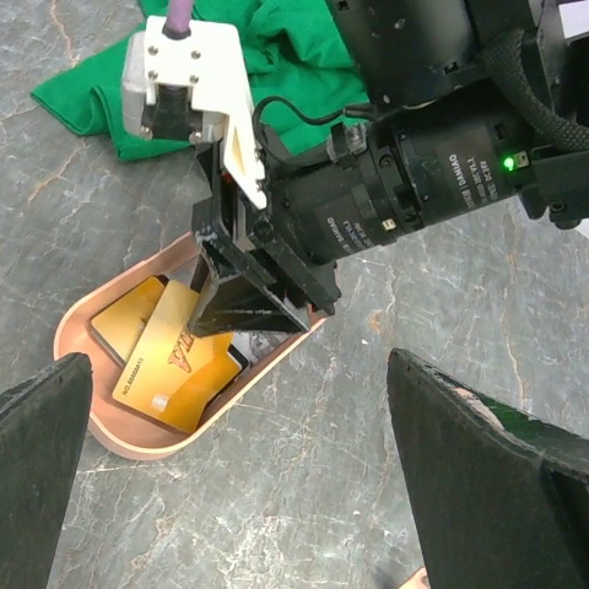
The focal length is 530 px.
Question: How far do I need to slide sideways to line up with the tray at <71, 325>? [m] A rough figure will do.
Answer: Best guess: 0.10 metres to the left.

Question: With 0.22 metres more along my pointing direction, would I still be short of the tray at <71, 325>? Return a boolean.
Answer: False

